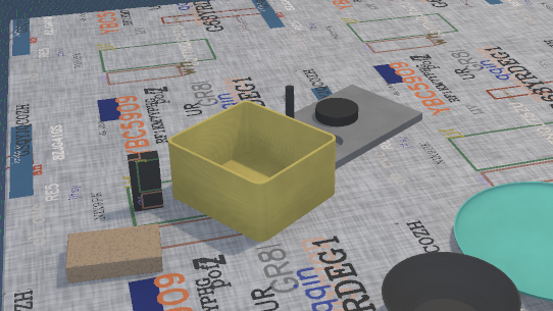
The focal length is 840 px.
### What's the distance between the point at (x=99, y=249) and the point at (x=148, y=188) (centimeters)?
8.3

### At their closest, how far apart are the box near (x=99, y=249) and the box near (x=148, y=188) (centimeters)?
4.4

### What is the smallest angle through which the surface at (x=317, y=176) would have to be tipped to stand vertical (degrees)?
0

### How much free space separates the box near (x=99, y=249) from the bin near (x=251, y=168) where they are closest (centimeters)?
4.9

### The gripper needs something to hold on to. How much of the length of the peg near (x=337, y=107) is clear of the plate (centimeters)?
1.1

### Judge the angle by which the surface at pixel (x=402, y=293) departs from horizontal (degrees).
50

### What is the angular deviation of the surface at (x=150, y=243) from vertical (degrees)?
90

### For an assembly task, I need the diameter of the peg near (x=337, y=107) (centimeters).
4.5

